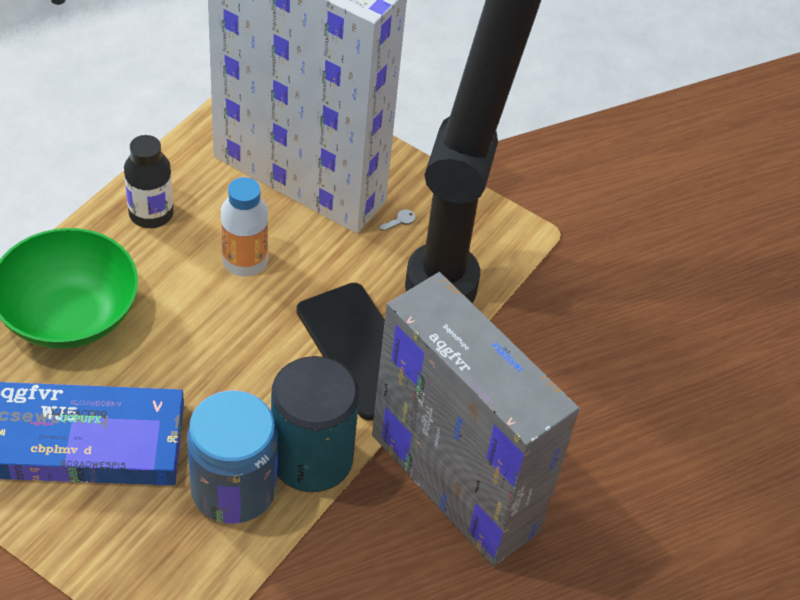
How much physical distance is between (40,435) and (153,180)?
0.921ft

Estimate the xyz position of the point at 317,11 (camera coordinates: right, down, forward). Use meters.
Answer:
(-0.073, -0.254, 1.267)

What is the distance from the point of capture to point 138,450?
1249mm

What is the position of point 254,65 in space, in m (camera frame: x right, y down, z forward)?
(-0.138, -0.223, 1.366)

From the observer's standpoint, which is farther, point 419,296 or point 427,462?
point 427,462

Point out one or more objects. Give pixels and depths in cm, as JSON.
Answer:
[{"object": "can", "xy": [315, 422], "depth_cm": 118.1}]

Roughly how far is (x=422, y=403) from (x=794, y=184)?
22.93 inches

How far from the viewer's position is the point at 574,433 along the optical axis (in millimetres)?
1329

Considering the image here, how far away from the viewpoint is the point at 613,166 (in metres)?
1.546

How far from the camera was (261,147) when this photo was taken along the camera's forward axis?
1447mm

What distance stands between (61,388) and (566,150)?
604 mm

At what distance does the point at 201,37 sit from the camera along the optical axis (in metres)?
2.749

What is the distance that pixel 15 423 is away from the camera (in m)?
1.256

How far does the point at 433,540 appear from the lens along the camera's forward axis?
1.249 meters

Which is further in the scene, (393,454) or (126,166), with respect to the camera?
(126,166)

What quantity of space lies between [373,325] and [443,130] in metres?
0.214

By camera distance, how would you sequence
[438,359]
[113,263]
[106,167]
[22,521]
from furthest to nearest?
[106,167]
[113,263]
[22,521]
[438,359]

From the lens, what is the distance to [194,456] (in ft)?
3.872
